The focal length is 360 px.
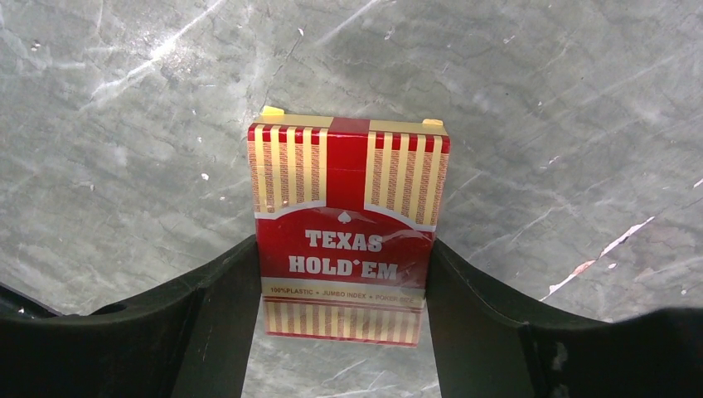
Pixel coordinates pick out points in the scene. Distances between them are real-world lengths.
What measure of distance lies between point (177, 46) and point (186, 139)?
1.34 inches

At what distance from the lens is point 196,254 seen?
16.2 centimetres

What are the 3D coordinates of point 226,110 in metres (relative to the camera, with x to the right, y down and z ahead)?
(-0.049, -0.032, 0.133)

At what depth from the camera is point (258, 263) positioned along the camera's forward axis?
13.2cm

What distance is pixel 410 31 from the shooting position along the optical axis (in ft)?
0.388

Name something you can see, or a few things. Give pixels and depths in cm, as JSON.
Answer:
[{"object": "red-striped card box", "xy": [343, 240], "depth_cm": 12.7}]

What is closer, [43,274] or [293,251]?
[293,251]

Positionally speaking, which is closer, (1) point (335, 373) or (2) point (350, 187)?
(2) point (350, 187)

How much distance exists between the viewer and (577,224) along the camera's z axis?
14.5 cm

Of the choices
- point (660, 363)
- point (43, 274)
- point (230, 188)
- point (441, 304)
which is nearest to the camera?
point (660, 363)

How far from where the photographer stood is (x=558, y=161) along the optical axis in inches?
5.28

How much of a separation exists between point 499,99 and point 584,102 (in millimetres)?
29

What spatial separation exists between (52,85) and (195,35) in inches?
2.38

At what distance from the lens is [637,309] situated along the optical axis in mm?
162

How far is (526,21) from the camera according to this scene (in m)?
0.115

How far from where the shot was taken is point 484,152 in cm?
13.4

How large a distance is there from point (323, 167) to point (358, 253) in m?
0.035

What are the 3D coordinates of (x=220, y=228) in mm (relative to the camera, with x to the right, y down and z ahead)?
(-60, 13, 156)
